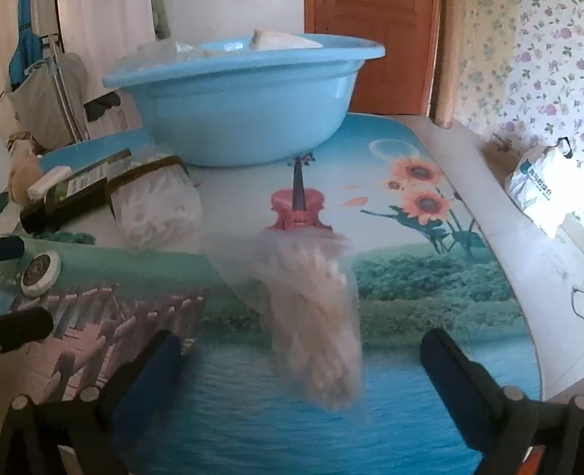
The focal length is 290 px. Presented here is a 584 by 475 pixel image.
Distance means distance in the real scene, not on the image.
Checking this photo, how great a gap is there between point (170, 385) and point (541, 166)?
1347 mm

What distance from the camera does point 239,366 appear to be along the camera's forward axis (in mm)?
110

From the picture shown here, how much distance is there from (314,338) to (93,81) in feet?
3.534

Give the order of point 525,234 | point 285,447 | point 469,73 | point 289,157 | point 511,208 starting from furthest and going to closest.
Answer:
point 469,73, point 511,208, point 525,234, point 289,157, point 285,447

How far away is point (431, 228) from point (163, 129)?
7.98 inches

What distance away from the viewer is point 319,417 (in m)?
0.093

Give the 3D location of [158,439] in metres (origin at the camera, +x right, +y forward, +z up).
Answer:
(-0.053, 0.084, -0.078)

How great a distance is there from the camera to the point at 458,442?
0.077 metres

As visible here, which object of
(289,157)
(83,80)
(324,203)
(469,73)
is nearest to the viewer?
(324,203)

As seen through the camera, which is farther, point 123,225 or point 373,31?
point 373,31

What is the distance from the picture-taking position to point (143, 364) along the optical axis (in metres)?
0.079

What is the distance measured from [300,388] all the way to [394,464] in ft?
0.158

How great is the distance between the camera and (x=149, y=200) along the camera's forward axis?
15.7 centimetres

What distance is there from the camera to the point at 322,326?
0.396 ft

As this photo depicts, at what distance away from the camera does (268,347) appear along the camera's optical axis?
11.6cm

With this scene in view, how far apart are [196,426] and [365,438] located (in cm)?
6.4

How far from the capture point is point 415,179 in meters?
0.214

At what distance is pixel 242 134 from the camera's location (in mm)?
193

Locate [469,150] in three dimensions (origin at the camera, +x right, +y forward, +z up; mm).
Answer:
(1021, 1411, 513)

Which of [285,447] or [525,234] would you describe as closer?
[285,447]

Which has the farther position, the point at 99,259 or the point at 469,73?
the point at 469,73

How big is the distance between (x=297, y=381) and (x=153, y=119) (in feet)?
0.662

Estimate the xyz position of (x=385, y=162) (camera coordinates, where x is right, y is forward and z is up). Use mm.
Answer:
(79, 233, 64)
